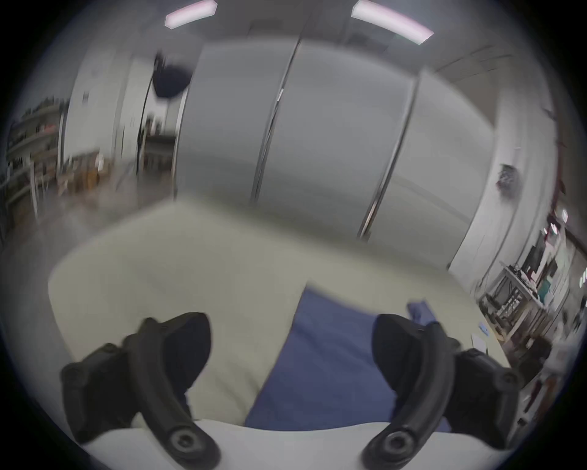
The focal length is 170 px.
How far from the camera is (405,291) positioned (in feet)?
2.286

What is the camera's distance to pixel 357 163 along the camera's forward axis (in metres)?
1.250

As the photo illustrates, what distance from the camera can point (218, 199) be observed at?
102.1 centimetres

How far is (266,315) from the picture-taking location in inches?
16.72

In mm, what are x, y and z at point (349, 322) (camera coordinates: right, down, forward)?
(173, 265, 476)

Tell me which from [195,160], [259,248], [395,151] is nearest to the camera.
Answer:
[259,248]

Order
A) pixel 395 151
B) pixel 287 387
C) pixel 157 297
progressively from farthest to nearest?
pixel 395 151 > pixel 157 297 > pixel 287 387

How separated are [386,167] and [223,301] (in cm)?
143.4

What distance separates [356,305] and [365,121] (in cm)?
131.5

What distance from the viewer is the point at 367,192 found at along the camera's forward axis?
1.324 m

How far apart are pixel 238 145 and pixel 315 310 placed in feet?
4.581

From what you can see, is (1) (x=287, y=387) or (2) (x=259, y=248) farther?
(2) (x=259, y=248)

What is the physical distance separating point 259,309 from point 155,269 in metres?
0.338

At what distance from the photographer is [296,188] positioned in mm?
1408

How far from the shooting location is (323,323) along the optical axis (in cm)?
45.1

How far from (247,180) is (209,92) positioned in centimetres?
97.3

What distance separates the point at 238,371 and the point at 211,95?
1893 millimetres

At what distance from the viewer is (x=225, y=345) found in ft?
1.035

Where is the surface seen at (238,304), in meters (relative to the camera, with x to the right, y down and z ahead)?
(-0.149, 0.183, 0.427)

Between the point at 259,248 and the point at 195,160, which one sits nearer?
the point at 259,248

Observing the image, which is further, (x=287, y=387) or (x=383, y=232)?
(x=383, y=232)

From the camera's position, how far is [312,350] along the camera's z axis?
0.366 metres

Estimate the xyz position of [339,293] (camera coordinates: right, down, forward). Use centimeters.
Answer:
(16.3, 20.4, 58.3)
